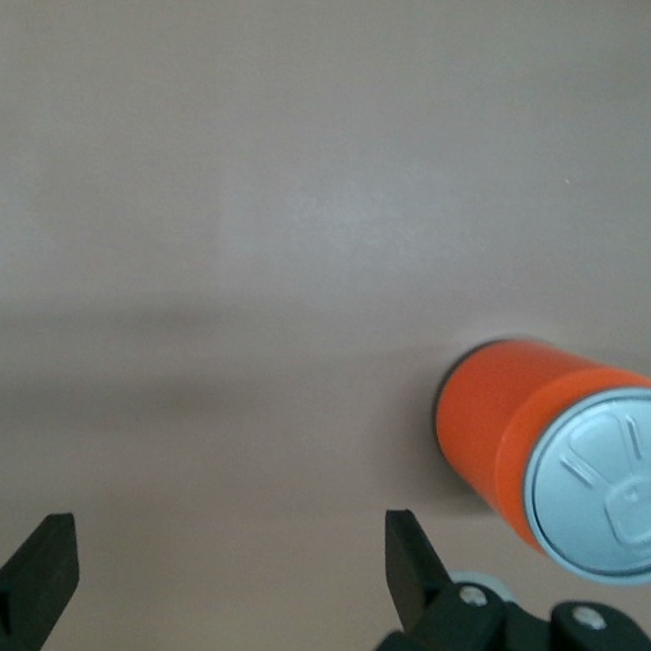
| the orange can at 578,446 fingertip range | 0.36 m |
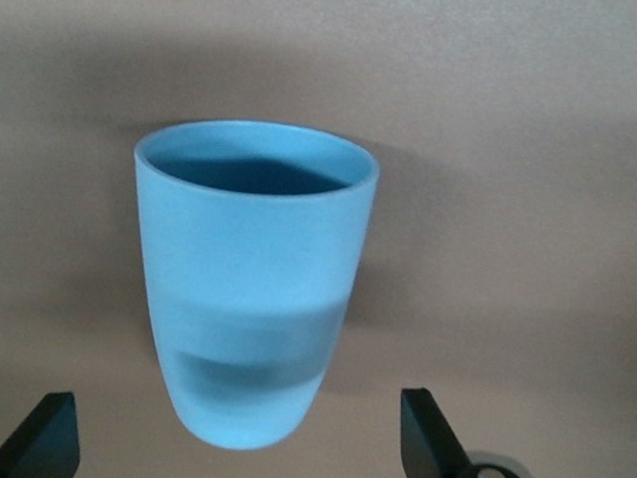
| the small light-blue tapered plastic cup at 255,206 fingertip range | 0.06 m |
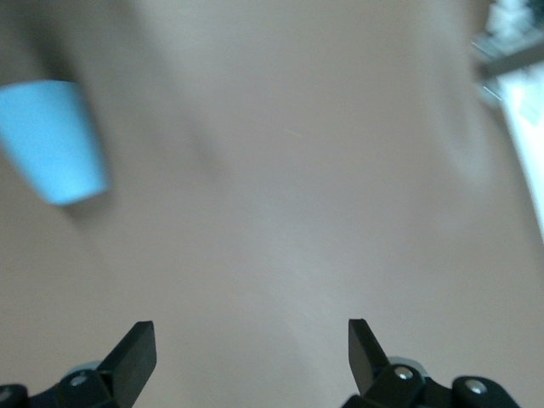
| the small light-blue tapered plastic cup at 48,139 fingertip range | 0.28 m |
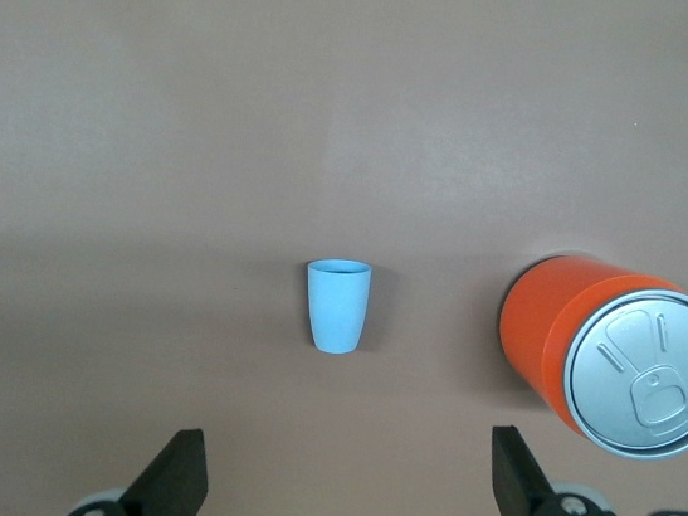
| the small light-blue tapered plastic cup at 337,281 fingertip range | 0.42 m |
